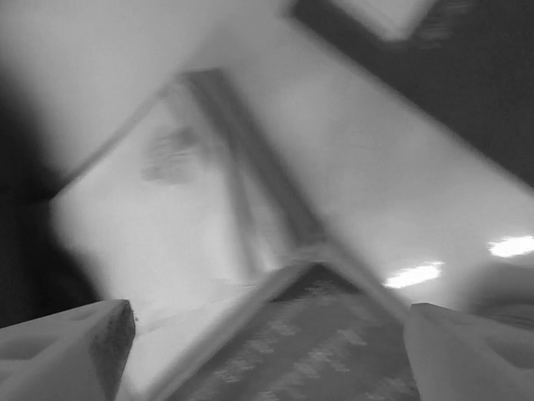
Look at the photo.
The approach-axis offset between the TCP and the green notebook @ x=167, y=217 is 3 inches.
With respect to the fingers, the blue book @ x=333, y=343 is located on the right.
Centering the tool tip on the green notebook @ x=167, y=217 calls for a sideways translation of 2 inches left.
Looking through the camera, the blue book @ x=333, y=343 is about 6 inches away.
